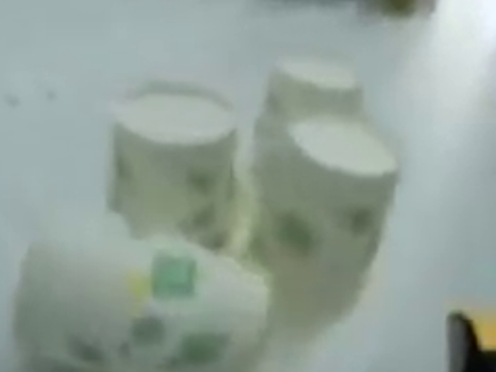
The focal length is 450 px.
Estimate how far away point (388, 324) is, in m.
0.200
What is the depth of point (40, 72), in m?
0.408
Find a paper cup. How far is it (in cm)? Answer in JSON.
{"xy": [174, 130], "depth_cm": 18.2}
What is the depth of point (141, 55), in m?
0.451
